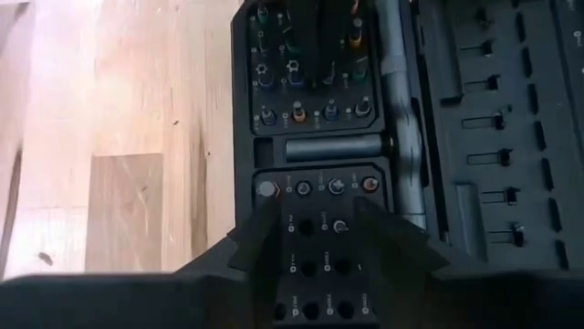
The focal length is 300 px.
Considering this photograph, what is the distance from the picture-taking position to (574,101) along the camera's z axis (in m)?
0.14

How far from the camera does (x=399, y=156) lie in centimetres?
13.3

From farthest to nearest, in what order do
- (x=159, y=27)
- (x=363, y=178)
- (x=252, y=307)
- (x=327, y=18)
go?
(x=159, y=27) → (x=363, y=178) → (x=327, y=18) → (x=252, y=307)

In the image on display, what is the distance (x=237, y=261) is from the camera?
61mm

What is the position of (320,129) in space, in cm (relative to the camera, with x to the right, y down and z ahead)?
(1.5, -1.8, 14.7)

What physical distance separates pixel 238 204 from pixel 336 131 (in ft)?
0.20

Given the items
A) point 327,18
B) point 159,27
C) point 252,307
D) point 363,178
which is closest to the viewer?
point 252,307

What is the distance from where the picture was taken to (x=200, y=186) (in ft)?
0.53

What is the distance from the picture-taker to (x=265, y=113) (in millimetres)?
147

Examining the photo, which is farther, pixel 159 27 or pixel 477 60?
pixel 159 27

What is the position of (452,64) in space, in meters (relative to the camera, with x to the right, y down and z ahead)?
(0.081, -0.051, 0.147)

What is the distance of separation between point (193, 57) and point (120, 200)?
0.09 m

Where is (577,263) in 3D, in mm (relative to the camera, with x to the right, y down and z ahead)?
(129, 44, 132)

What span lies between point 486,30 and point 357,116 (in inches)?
3.22

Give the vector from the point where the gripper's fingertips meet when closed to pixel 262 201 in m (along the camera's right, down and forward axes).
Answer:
(-0.024, -0.001, 0.035)

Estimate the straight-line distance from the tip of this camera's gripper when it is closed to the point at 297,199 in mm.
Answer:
35

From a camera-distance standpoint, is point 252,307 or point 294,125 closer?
point 252,307

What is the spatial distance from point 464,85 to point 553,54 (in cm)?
4.8

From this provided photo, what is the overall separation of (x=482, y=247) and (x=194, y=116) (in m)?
0.16

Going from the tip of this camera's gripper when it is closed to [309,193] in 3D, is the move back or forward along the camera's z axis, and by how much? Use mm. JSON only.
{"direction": "forward", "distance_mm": 34}

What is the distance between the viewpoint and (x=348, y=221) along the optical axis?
139 millimetres

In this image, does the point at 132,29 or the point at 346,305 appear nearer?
the point at 346,305

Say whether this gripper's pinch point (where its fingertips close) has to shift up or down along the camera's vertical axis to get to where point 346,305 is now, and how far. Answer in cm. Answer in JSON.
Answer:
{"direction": "down", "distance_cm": 4.6}

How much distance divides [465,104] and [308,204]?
0.306ft

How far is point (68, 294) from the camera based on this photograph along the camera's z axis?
35 mm

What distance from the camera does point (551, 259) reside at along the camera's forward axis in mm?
134

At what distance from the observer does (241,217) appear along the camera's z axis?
14.4cm
